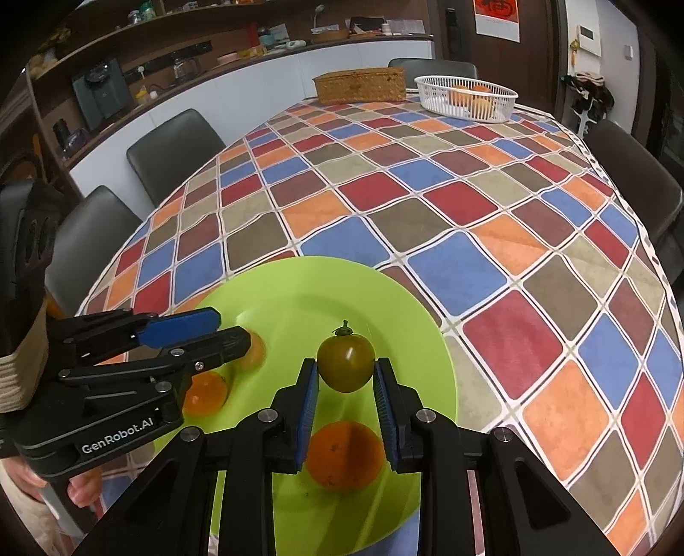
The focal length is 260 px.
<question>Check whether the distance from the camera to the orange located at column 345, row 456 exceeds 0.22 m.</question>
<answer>Nope.</answer>
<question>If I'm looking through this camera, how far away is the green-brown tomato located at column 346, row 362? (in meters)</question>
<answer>About 0.110 m.</answer>
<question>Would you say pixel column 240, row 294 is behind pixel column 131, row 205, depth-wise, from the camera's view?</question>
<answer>Nope.</answer>
